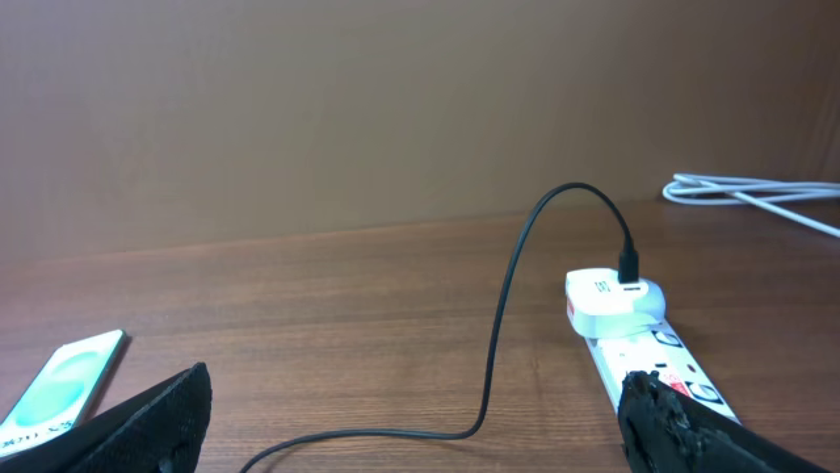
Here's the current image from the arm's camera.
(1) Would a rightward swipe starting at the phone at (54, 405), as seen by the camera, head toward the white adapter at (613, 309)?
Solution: yes
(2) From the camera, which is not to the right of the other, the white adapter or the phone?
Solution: the phone
